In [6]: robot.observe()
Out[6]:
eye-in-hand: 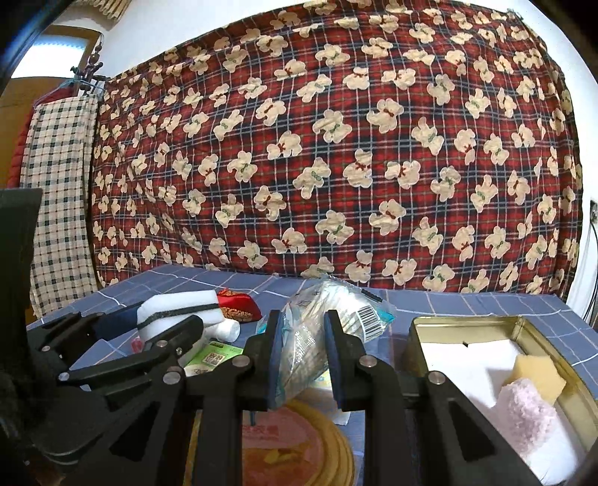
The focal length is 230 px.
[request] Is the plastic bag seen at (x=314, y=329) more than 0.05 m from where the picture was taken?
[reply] yes
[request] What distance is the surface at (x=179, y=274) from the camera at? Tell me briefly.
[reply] Estimated at 0.538 m.
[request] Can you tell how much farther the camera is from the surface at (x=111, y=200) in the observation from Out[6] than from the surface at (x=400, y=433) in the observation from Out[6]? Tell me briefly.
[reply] Looks like 0.585 m.
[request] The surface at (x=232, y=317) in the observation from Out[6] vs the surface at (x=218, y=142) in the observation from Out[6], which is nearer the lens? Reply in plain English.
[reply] The surface at (x=232, y=317) in the observation from Out[6], I think.
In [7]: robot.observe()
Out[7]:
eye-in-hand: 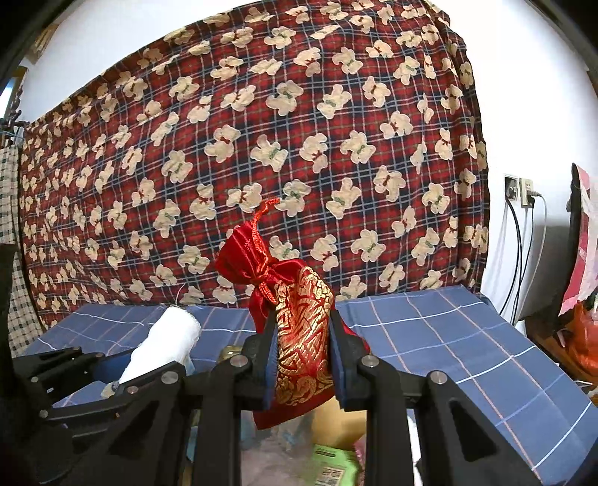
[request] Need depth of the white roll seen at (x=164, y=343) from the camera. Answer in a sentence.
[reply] That's 0.131 m.
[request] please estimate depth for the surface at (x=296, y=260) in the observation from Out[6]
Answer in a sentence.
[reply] It's about 0.505 m away.
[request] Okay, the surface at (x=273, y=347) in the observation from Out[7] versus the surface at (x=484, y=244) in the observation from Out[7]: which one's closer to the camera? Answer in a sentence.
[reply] The surface at (x=273, y=347) in the observation from Out[7] is closest.
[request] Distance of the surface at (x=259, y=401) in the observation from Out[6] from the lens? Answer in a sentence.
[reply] It's 0.063 m away.
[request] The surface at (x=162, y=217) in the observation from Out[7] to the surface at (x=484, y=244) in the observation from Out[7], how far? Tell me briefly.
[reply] Somewhere around 0.768 m.
